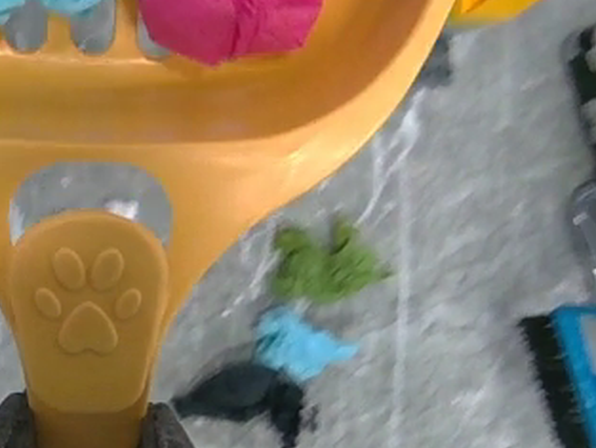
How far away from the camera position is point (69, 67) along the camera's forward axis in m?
0.13

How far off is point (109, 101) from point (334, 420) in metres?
0.41

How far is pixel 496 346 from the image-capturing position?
583 millimetres

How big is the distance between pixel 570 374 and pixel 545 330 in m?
0.03

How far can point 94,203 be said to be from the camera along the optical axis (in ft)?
0.38

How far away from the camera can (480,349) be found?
576mm

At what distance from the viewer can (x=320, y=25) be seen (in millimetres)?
133

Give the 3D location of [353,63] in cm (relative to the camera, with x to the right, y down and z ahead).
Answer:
(0.7, -2.3, 12.7)

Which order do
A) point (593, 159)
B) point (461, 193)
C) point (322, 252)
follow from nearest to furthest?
point (322, 252)
point (461, 193)
point (593, 159)

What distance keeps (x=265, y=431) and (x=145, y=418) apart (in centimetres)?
36.8

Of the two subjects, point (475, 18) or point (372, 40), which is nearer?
point (372, 40)

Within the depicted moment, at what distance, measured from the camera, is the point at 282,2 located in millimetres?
128

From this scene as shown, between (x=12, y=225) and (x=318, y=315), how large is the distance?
402 mm

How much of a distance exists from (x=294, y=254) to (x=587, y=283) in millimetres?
246

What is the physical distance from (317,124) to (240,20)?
0.02 metres

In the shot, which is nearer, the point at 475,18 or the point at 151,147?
the point at 151,147

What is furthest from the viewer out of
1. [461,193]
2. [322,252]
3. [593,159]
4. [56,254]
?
[593,159]

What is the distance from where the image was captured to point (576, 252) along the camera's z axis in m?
0.63

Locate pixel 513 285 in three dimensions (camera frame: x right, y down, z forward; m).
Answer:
(0.142, 0.043, 0.595)

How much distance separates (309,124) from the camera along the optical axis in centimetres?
12.1

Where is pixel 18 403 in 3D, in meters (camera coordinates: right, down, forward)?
(-0.046, 0.029, 0.128)

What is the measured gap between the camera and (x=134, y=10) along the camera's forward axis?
0.13m

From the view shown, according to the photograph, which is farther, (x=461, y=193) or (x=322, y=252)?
(x=461, y=193)
